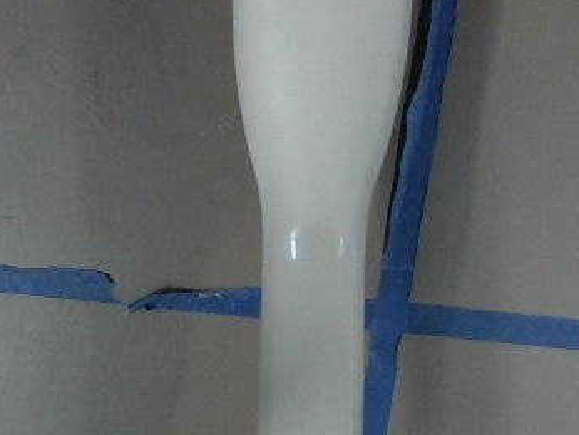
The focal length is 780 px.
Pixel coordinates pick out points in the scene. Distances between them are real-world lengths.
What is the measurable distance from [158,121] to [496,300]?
113 mm

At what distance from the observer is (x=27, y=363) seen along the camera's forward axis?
0.234 meters

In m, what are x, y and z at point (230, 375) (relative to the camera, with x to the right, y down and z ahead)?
(-0.018, 0.049, 0.238)

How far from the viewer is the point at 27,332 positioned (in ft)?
0.761

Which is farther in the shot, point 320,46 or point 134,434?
point 134,434

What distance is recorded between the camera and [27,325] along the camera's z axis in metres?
0.231

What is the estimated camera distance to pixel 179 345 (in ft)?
0.771

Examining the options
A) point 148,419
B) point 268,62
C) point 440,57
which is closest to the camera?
point 268,62

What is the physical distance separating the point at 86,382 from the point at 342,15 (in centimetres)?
13.9

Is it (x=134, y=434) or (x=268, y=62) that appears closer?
(x=268, y=62)

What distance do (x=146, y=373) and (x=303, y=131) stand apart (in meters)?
0.108

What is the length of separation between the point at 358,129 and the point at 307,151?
12 mm

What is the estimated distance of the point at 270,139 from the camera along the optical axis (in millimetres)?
166

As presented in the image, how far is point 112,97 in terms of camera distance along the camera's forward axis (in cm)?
21.8

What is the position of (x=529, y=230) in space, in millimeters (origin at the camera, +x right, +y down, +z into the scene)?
(70, 4, 231)

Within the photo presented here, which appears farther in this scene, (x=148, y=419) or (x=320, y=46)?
(x=148, y=419)

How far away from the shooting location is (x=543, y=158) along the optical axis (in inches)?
8.93

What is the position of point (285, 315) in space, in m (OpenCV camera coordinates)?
(-0.001, 0.021, 0.163)

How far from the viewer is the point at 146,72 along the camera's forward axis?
217 mm

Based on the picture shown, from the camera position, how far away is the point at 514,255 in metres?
0.233

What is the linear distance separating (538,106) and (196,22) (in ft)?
0.319

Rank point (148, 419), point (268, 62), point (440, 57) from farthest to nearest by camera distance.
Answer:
point (148, 419) > point (440, 57) > point (268, 62)
